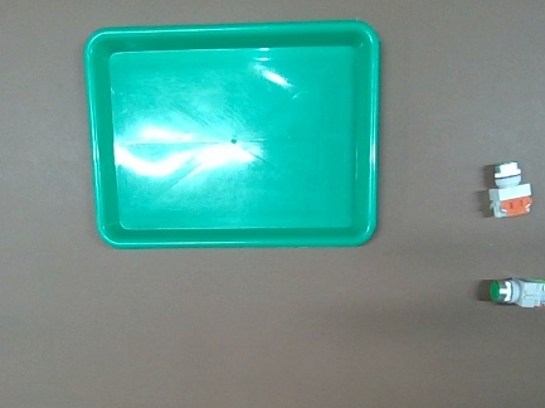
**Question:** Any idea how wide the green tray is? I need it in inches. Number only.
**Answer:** 13.3

